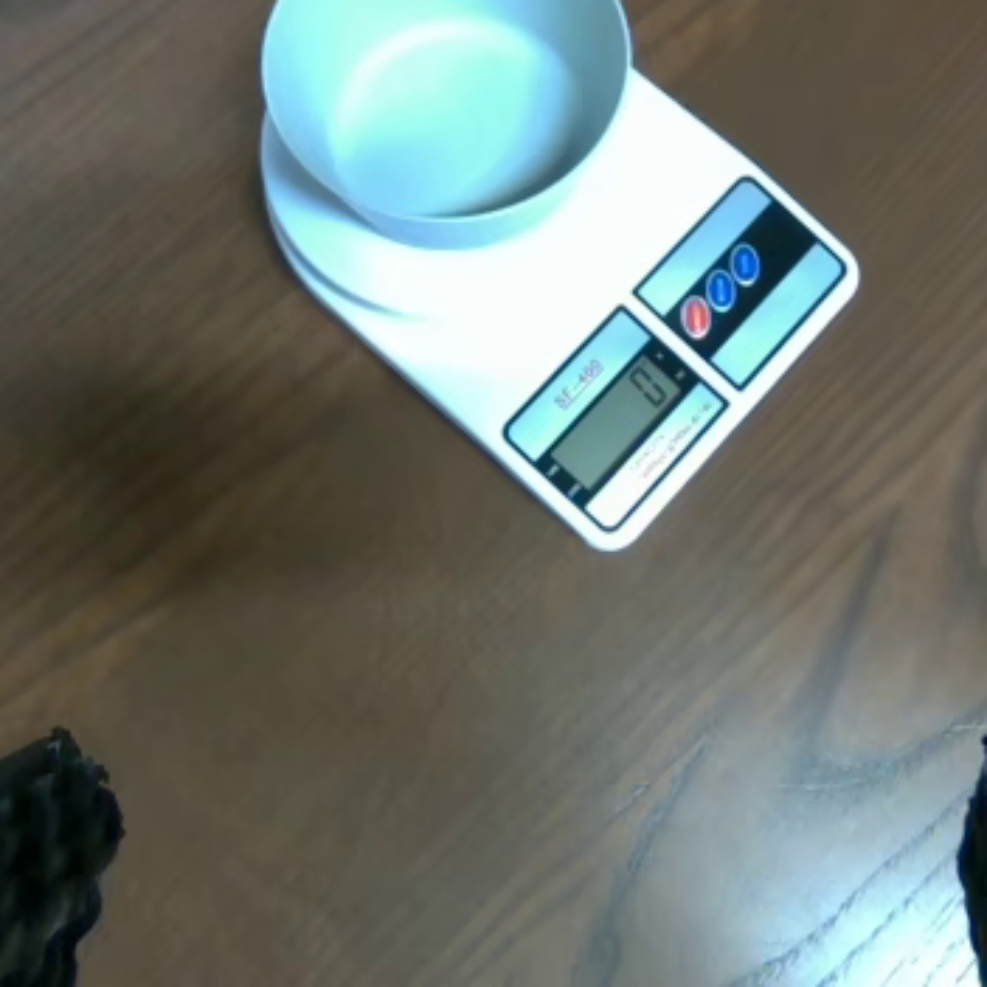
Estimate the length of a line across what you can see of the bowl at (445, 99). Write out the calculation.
True span ≈ 11.5 cm
Edge pixels: (268, 109), (617, 109)
Apparent span = 617 - 268 = 349 px
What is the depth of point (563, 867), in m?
0.321
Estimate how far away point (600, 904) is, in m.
0.318
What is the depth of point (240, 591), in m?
0.342
